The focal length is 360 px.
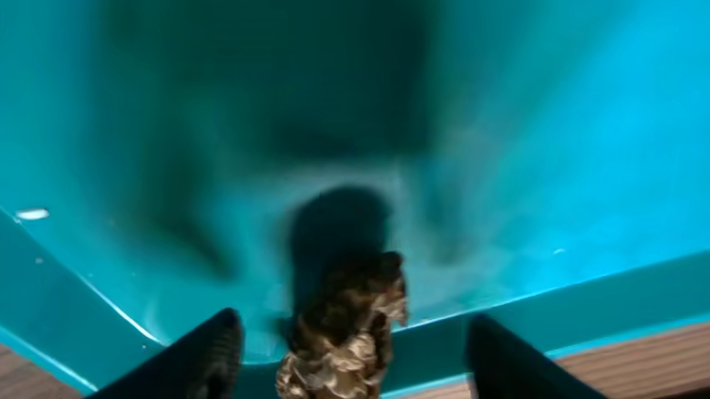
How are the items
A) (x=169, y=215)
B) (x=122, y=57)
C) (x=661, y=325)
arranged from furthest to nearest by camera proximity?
(x=661, y=325) > (x=169, y=215) > (x=122, y=57)

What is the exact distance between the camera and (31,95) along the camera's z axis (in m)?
0.07

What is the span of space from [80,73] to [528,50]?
86 mm

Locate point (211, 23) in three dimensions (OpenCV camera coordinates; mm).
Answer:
(-26, -32, 64)

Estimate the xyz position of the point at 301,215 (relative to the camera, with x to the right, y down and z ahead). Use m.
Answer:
(-0.014, 0.004, 0.091)

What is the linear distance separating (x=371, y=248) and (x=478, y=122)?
4.3cm

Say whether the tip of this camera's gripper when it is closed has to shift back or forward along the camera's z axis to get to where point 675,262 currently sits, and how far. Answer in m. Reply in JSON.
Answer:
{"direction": "forward", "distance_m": 0.019}

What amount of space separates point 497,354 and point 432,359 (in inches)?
2.04

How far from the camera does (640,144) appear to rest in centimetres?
8.6

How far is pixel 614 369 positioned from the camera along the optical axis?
16.3 cm

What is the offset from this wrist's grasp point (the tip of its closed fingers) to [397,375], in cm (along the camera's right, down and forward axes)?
(1.5, 2.6, 2.7)

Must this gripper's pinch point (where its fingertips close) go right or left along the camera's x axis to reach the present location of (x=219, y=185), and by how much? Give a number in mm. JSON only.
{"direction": "left", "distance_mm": 31}

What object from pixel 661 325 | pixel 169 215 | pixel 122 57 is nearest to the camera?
pixel 122 57

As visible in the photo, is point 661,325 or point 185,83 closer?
point 185,83

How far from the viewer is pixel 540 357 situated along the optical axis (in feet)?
0.23

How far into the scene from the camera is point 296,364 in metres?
0.09

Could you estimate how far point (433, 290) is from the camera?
0.371 ft

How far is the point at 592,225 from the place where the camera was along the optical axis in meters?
0.10

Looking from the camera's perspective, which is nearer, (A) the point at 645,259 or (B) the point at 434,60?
(B) the point at 434,60

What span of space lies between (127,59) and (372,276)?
0.07 m

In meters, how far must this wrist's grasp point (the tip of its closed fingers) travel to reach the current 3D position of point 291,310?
0.03

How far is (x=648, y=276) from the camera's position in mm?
115

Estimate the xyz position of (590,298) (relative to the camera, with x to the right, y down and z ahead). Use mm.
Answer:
(77, 32, 117)

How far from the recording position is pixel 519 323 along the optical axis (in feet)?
0.39

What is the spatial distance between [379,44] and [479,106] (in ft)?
0.08

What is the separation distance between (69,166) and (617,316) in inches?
6.17

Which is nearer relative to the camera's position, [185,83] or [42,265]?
[185,83]
